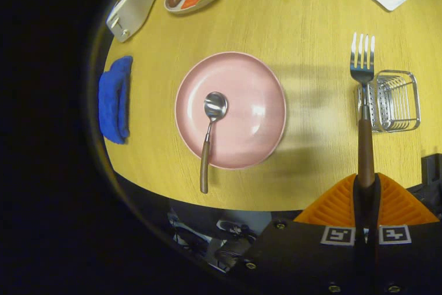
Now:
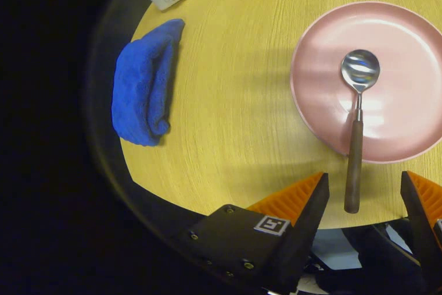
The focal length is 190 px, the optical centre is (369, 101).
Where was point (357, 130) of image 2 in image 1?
[205, 147]
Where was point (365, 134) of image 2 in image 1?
[217, 149]
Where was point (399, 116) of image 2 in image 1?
[238, 140]
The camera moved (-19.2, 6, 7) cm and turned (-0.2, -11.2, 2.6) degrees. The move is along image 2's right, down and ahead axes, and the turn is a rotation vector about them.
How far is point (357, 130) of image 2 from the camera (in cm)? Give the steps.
In image 1: (205, 147)
Lens distortion: too large to triangulate
Depth by eye ≈ 18.6 cm
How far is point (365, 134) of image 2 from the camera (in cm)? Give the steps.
In image 1: (217, 149)
Lens distortion: too large to triangulate
Depth by eye ≈ 20.5 cm
